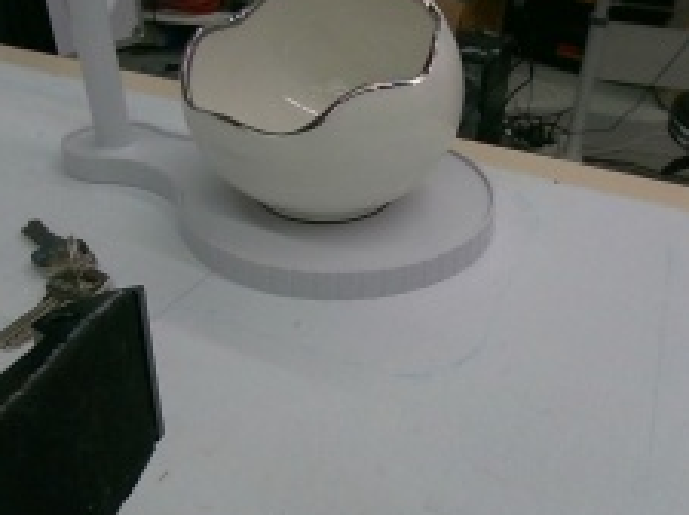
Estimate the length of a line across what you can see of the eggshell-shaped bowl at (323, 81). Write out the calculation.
Physical span ≈ 12.7 cm
Edges: (185, 98), (460, 98)
Span in pixels = 460 - 185 = 275 px
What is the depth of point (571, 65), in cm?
247.5
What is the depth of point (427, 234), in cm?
32.2
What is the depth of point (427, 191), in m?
0.356
